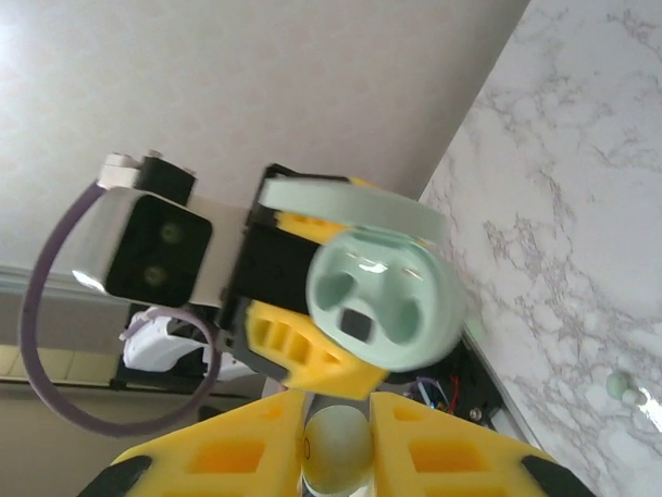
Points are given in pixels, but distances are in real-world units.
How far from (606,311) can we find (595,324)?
16 millimetres

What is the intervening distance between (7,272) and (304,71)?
564 millimetres

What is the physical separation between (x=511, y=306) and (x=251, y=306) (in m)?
0.402

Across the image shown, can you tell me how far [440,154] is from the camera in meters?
0.751

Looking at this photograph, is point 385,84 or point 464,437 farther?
point 385,84

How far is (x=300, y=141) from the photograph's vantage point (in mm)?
672

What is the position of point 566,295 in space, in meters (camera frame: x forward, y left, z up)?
(0.434, -0.242, -0.048)

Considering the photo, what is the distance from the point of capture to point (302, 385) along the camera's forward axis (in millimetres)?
153

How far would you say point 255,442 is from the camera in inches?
2.74

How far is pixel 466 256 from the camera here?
58.3 cm

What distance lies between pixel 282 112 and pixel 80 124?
0.274m

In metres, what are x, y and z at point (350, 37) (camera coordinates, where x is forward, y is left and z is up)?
(0.600, -0.028, 0.297)

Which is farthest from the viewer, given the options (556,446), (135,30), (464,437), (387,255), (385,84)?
(385,84)

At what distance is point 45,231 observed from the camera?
656 millimetres

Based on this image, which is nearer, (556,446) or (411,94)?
(556,446)

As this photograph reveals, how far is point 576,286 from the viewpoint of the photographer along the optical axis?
42.6 centimetres

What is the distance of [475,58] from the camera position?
66.2 centimetres

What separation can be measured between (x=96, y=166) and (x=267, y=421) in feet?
2.131

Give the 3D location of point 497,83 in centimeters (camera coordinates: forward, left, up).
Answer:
(59.4, -23.3, 23.2)

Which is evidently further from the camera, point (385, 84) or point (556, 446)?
point (385, 84)

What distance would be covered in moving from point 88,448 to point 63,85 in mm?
2160

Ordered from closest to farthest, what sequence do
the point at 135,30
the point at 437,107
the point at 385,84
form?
1. the point at 135,30
2. the point at 385,84
3. the point at 437,107

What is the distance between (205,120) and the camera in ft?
2.020
